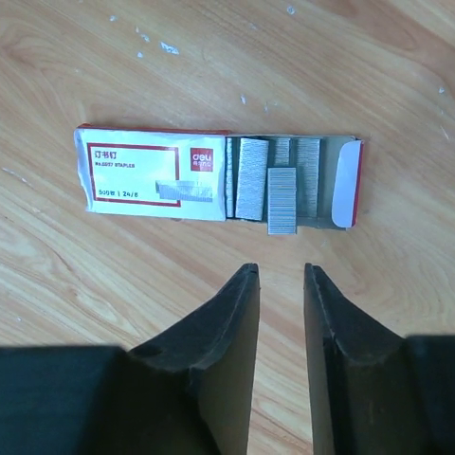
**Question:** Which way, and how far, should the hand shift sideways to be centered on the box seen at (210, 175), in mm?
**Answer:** left by 25 mm

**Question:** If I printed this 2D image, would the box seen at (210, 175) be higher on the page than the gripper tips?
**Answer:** yes

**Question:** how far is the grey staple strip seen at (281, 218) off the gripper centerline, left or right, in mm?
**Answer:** right by 6 mm

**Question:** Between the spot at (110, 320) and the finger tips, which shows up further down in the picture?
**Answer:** the spot at (110, 320)

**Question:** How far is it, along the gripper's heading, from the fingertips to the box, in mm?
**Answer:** approximately 47 mm

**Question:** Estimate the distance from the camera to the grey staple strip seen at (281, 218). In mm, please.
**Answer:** approximately 176 mm

